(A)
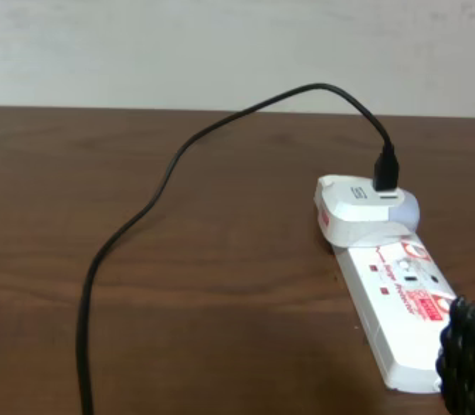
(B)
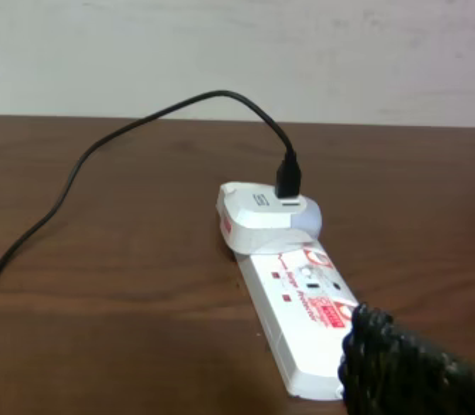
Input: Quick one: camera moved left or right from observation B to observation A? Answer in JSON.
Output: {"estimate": "left"}
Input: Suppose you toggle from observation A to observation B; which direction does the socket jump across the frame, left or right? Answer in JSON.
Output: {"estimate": "left"}
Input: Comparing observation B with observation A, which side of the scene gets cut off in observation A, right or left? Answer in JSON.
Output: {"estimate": "right"}
